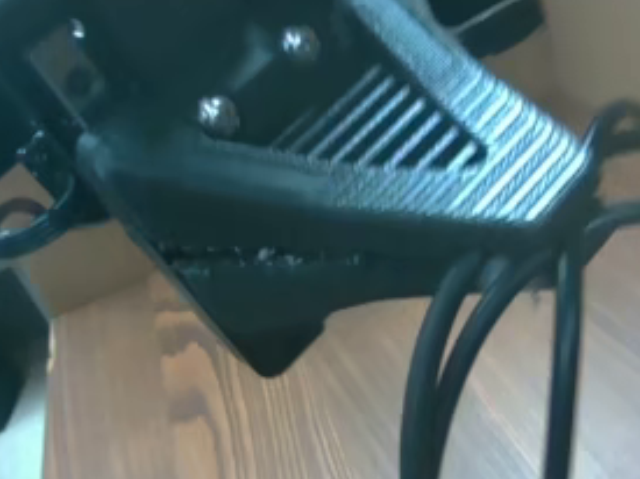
For this image, determine the depth of pixel (194, 270). Report lengths in mm.
153 millimeters

Estimate the distance between the camera and pixel (75, 405). Report lengths in mm.
851 millimeters

Could you estimate how much farther pixel (392, 426) is from the camera than pixel (147, 108) in mm?
526 millimeters

Report the depth value at pixel (638, 180). Report lengths in mm.
857 millimeters

